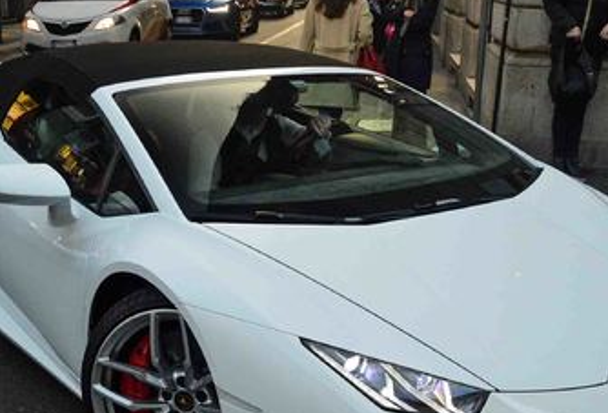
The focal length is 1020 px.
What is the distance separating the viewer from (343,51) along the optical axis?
8136mm

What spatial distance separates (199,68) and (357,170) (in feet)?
2.62

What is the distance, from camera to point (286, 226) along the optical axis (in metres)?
3.16

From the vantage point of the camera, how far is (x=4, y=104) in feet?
14.7

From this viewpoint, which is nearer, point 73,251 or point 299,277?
point 299,277

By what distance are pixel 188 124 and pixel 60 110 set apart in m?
0.71

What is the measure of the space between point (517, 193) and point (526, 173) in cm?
30

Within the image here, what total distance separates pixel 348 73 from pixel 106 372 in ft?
5.80

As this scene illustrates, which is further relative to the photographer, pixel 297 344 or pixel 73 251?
pixel 73 251

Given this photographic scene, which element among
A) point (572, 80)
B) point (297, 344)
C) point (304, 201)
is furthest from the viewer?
point (572, 80)

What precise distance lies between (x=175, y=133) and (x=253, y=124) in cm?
32

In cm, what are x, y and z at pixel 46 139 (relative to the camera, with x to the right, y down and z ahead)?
(-102, -27, 403)

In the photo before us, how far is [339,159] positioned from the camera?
3781 mm

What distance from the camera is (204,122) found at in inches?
143

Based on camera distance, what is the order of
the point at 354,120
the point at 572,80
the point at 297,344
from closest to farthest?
the point at 297,344, the point at 354,120, the point at 572,80

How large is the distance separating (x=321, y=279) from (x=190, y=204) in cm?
62

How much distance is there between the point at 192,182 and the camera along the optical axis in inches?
133

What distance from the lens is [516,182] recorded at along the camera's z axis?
383cm

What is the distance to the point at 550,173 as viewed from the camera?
409 centimetres

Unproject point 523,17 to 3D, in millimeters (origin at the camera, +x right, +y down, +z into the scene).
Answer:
(1955, -1683, 9217)

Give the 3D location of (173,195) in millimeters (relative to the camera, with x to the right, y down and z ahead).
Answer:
(-422, -35, 3293)

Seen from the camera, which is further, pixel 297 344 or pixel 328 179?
pixel 328 179

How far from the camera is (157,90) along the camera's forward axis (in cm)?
378
